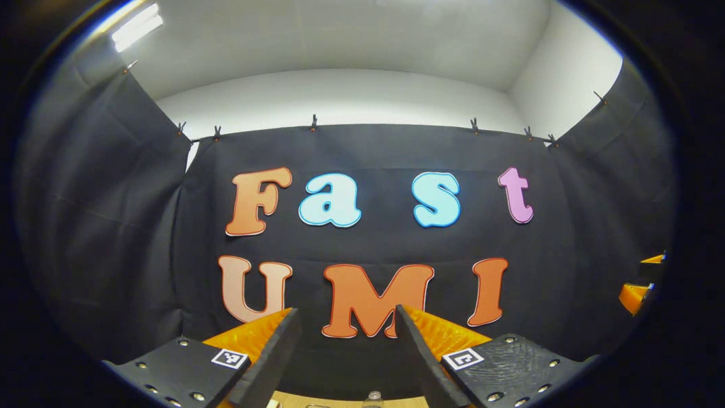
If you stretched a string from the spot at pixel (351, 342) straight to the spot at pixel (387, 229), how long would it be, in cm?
Straight line: 40.2 centimetres.
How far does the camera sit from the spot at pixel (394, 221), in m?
That's 0.631 metres.
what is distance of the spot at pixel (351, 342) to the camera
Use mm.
Depth: 525 millimetres.
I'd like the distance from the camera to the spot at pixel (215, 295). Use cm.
Its depth is about 58.7 centimetres.
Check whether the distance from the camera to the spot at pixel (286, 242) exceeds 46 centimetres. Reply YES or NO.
YES
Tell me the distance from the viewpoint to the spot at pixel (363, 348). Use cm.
Maybe 52.1 centimetres.
